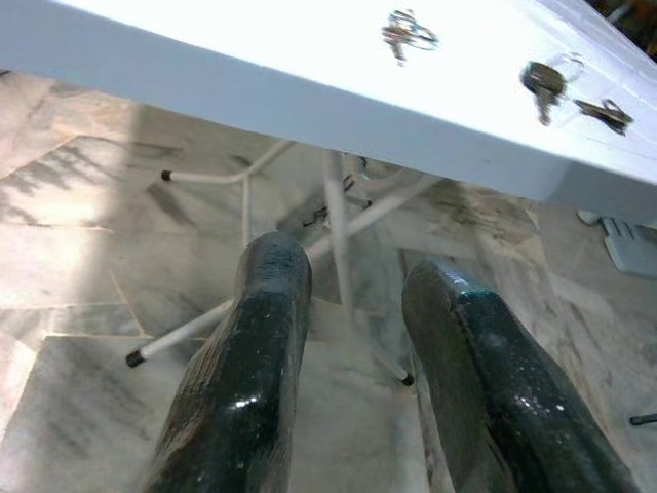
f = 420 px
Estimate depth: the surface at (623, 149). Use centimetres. 32.5 centimetres
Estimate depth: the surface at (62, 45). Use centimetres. 18.3 centimetres
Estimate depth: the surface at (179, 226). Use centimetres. 100.3 centimetres
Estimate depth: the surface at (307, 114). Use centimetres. 22.5 centimetres
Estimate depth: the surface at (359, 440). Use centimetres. 87.5 centimetres
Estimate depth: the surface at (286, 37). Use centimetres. 22.6 centimetres
